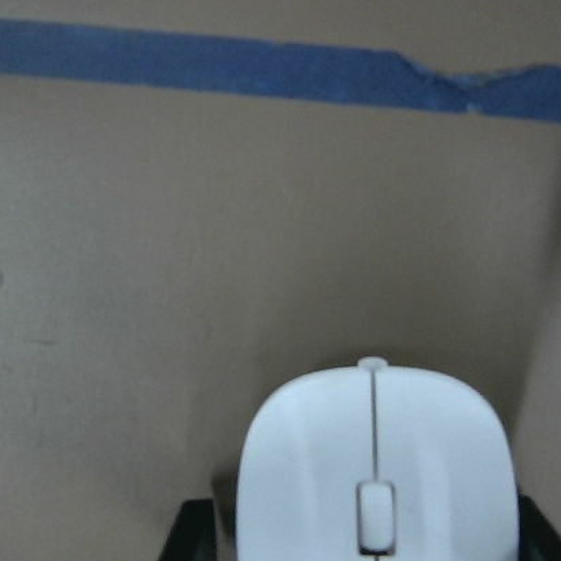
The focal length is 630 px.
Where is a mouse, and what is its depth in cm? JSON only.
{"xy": [379, 494], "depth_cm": 12.2}
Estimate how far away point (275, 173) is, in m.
0.125
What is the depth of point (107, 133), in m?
0.124
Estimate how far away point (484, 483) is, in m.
0.122
